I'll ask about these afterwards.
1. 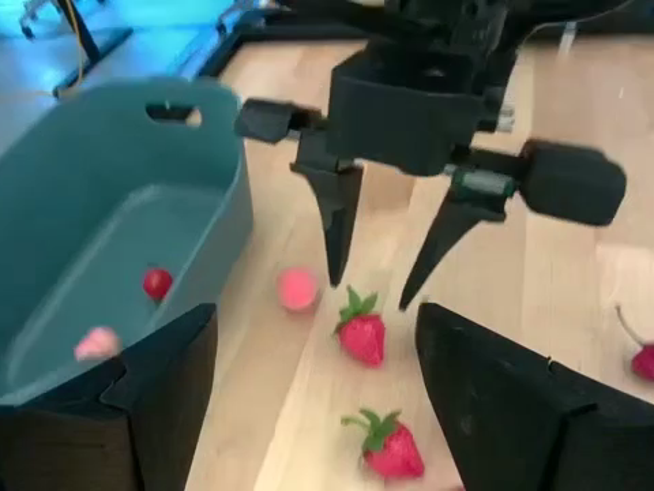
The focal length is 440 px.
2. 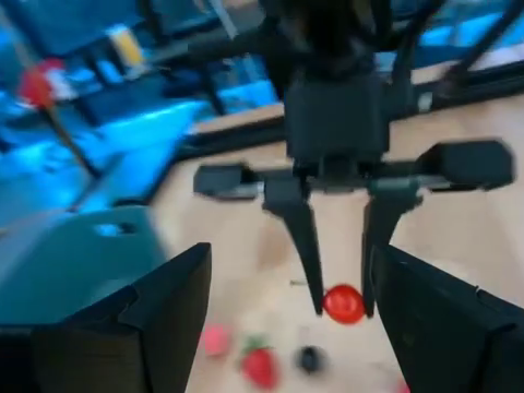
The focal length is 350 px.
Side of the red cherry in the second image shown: right.
